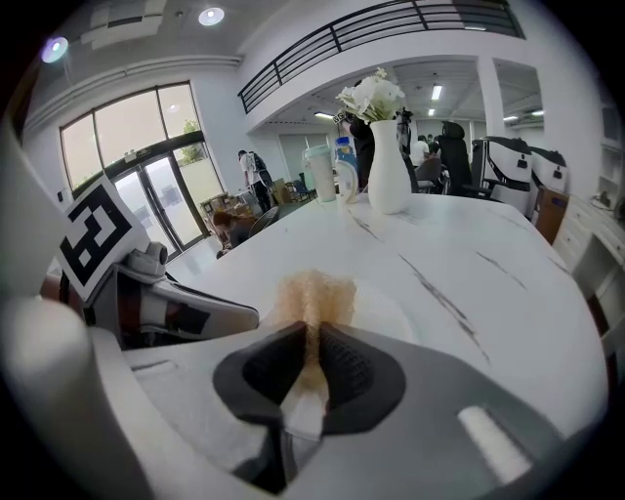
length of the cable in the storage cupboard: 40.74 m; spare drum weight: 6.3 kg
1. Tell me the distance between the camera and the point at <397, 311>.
I'd estimate 0.13 meters.
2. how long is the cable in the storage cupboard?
the cable in the storage cupboard is 40.74 m long.
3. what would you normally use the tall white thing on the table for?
holding flowers
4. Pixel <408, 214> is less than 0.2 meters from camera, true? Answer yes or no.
no
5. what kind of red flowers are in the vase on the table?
the flowers in the vase aren't red, they're white.
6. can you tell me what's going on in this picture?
a gripper with black fingers is holding something beige and rough-looking over a white marbled table, with a vase, office chairs and people in the big room behind.
